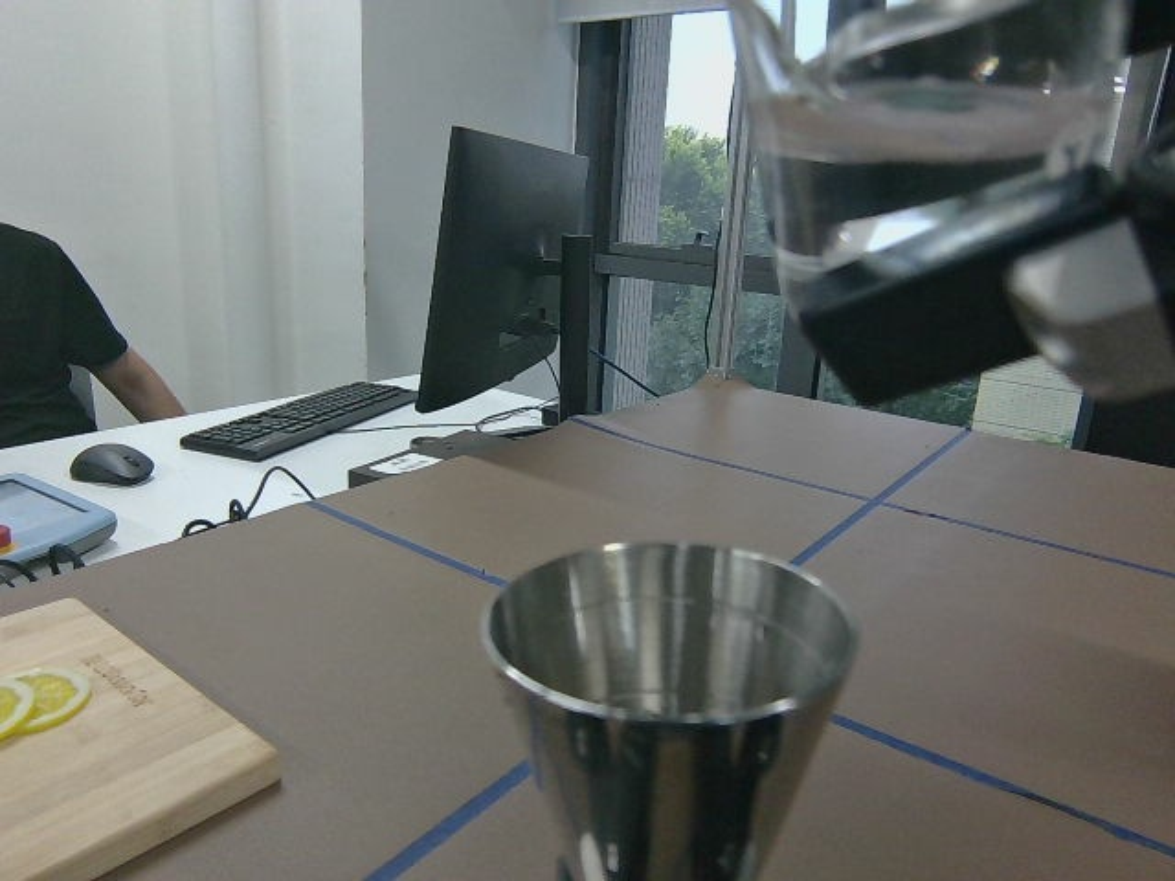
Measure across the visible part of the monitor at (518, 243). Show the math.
Physical span ≈ 30.8 cm
Edges: (501, 381), (531, 144)
Span in pixels = √((531 - 501)² + (381 - 144)²) = 239 px
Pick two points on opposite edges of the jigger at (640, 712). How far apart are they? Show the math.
Physical span ≈ 7.3 cm
Edges: (514, 712), (828, 712)
Span in pixels = 828 - 514 = 314 px
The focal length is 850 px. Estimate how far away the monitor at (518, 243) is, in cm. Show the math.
Distance = focal length · physical span / span in pixels = 850 · 30.8 / 239 = 109.5 cm
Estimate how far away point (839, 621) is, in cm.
22.3
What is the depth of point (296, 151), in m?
2.38
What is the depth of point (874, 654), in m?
0.58
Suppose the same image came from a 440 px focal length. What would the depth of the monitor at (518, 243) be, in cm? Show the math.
Distance = focal length · physical span / span in pixels = 440 · 30.8 / 239 = 56.7 cm
